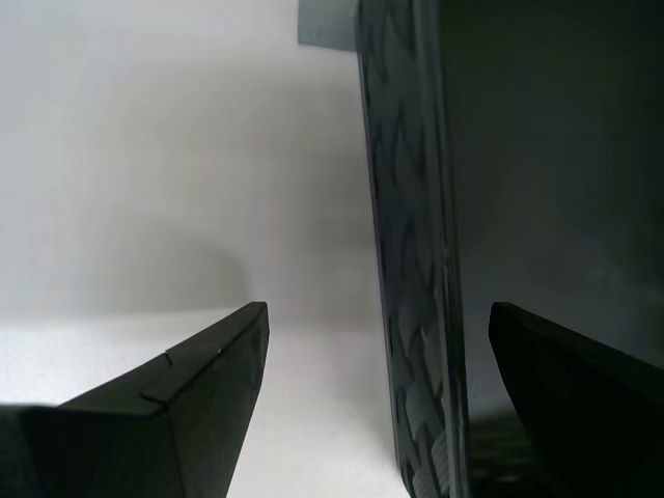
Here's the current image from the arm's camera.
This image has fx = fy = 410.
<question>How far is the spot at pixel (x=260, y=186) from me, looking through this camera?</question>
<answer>11.9 cm</answer>
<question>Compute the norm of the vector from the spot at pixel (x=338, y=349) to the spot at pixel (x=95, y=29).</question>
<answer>11.2 cm</answer>
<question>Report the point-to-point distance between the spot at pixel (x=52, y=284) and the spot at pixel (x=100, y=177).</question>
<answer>3.2 cm</answer>
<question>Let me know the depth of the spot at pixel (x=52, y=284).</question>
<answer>11.0 cm</answer>
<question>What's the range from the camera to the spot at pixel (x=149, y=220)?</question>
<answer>11.4 cm</answer>
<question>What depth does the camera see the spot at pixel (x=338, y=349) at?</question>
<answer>12.8 cm</answer>
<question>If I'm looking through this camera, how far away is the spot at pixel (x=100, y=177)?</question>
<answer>11.0 cm</answer>
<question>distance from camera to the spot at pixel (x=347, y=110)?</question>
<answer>12.2 cm</answer>
